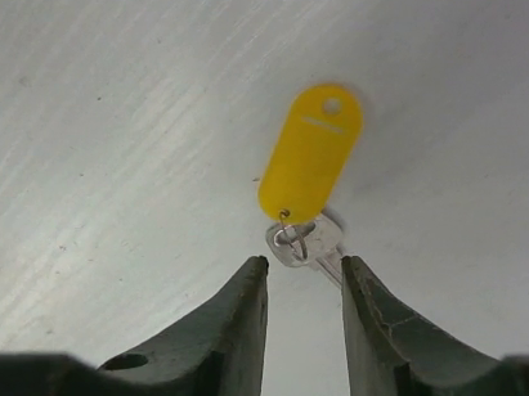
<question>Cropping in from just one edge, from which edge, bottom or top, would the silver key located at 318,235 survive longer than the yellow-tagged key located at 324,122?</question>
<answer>top</answer>
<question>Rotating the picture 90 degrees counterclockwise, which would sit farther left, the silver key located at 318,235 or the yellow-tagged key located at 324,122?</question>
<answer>the yellow-tagged key</answer>
